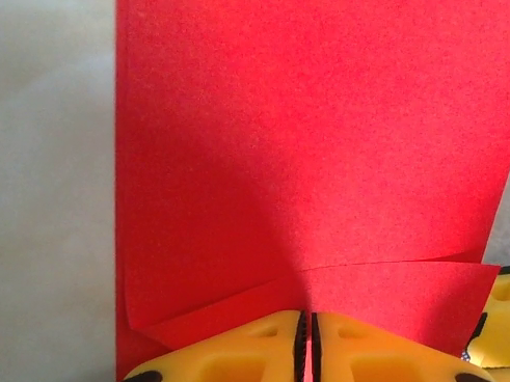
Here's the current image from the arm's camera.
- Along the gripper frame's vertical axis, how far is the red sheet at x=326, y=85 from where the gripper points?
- Go 5.5 centimeters up.
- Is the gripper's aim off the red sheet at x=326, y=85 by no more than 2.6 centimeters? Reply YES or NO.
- NO
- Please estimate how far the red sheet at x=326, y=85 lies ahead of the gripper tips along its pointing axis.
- Close to 0.6 centimeters.
